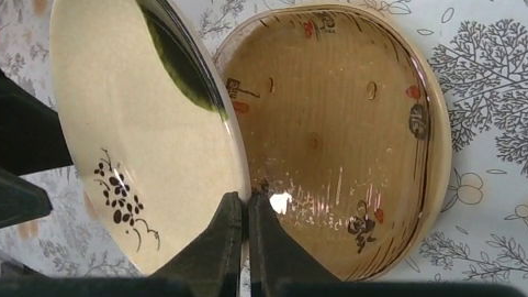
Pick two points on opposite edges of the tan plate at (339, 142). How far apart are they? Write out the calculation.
True span ~ 13.8 cm
Edges: (307, 5), (387, 272)
Apparent span = sqrt((387 - 307)**2 + (272 - 5)**2) = 279 px
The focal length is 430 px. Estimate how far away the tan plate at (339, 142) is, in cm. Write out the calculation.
Depth = focal length * true span / apparent span = 430 * 13.8 / 279 = 21.3 cm
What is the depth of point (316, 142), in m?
0.245
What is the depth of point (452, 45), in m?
0.198
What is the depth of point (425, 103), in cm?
19.3
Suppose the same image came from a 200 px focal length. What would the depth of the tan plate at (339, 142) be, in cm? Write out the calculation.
Depth = focal length * true span / apparent span = 200 * 13.8 / 279 = 9.9 cm
